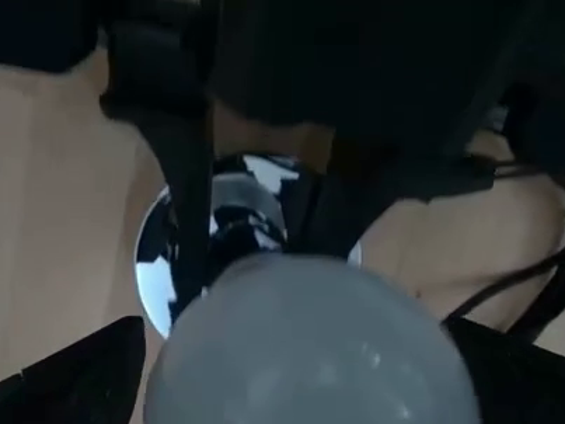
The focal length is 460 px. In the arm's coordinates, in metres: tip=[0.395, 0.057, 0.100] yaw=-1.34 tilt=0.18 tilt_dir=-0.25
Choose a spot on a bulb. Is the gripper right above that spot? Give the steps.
Bulb: at (310, 379)
Where the gripper would land: (293, 332)
Offset right in the picture ≈ -0.004 m
Offset up in the picture ≈ 0.006 m, ignoring height (the point only appears below the landing spot because of the viewpoint)
Picture right, in the arm's axes = (cos(yaw), sin(yaw)) = (cos(-1.34), sin(-1.34)) = (0.229, -0.973)
Picture up, in the arm's axes = (-sin(yaw), cos(yaw)) = (0.973, 0.229)
Move = offset right × picture right + offset up × picture up = -0.004 × (0.229, -0.973) + 0.006 × (0.973, 0.229) = (0.005, 0.005) m
Goal = tip + move = (0.395, 0.057) + (0.005, 0.005) = (0.400, 0.062) m
Distance to move = √(0.005² + 0.005²) = 0.007 m
Lined up (within 0.02 m)? 0.007 < 0.02, so yes
